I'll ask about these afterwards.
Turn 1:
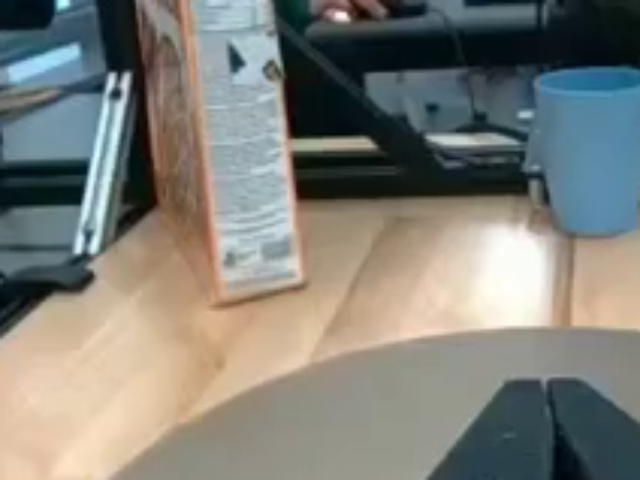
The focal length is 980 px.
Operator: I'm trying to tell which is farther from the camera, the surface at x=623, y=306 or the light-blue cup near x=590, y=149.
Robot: My answer is the light-blue cup near x=590, y=149.
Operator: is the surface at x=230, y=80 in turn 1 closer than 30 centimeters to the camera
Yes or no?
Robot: no
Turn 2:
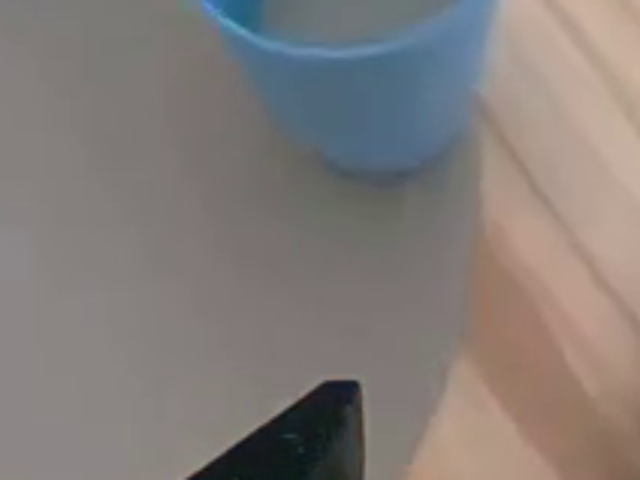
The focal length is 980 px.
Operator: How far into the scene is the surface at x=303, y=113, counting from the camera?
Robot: It's about 27 centimeters away.
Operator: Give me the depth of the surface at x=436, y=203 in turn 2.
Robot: The surface at x=436, y=203 in turn 2 sits about 31 centimeters away.
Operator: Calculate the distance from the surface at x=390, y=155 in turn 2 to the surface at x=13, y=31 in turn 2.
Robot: The distance is about 14 centimeters.
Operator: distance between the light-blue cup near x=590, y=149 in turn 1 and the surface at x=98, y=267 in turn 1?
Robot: 35 centimeters or so.
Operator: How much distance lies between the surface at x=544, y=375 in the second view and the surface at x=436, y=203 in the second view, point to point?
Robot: I get 6 centimeters.
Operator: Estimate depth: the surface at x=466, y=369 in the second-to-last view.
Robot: 49 centimeters or so.
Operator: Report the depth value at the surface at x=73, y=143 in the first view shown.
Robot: About 94 centimeters from the camera.
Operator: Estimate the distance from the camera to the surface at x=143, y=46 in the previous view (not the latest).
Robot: Looks like 73 centimeters.
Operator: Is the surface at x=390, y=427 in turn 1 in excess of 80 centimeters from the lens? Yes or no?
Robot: no
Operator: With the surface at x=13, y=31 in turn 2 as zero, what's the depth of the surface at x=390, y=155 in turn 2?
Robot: About -5 centimeters.
